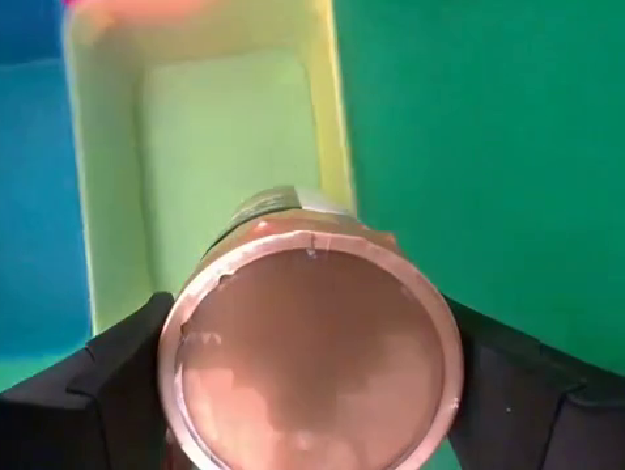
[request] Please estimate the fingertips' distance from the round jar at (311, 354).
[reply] 0.7 inches
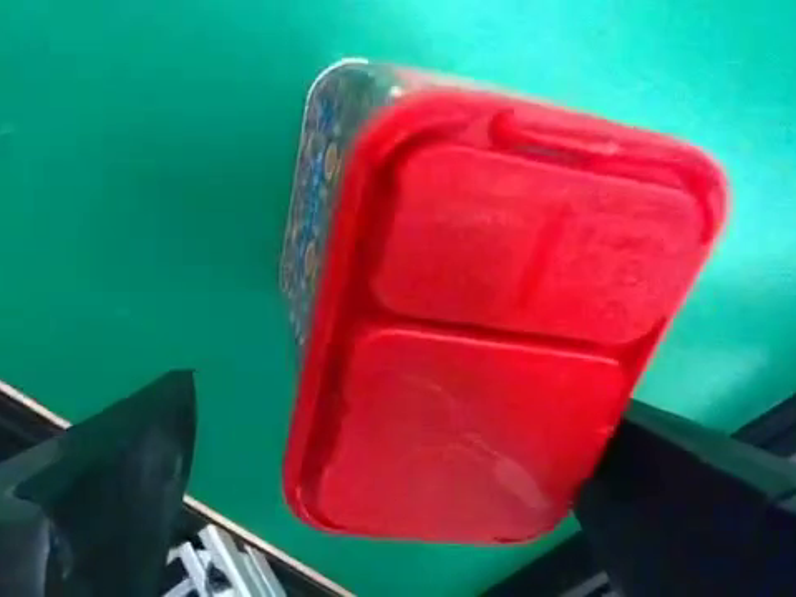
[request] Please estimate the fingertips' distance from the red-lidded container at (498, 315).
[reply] 1.8 inches
